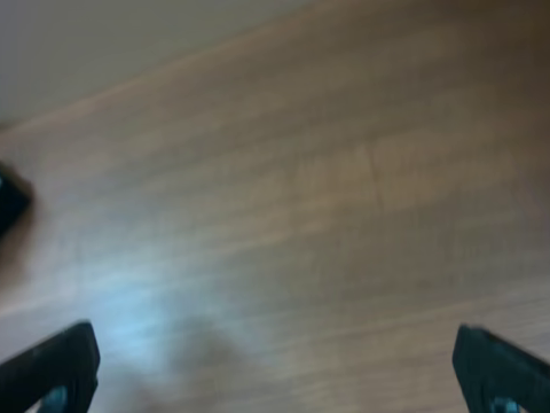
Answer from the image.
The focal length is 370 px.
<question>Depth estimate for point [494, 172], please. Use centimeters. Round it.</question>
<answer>It's about 41 cm away.</answer>
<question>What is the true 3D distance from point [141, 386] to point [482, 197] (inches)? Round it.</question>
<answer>It comes to 18 in.</answer>
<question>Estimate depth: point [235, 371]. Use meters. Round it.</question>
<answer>The camera is 0.42 m from point [235, 371].</answer>
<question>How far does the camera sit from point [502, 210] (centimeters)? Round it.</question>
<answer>40 cm or so.</answer>
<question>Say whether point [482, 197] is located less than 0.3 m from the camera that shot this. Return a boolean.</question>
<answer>False</answer>
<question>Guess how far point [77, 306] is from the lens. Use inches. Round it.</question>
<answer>About 20 in.</answer>
